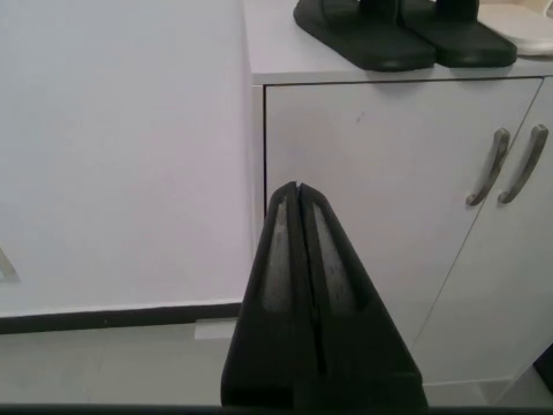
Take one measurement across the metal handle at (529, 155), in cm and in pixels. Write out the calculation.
Physical size ~ 9.0 cm
Edges: (506, 203), (544, 126)
Apparent size = sqrt((544 - 506)**2 + (203 - 126)**2) = 86 px
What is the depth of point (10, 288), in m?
0.833
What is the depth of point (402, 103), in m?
0.330
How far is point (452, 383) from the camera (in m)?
0.738
